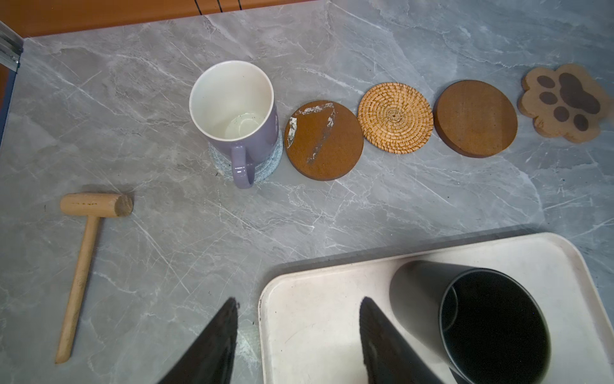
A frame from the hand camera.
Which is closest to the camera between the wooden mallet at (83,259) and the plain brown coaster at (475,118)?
wooden mallet

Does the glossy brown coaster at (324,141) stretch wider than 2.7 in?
Yes

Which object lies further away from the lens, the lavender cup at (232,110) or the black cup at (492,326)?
lavender cup

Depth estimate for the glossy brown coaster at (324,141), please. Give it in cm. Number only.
29.4

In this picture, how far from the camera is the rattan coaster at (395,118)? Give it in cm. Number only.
30.8

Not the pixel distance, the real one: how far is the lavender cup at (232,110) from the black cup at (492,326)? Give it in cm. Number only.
35.9

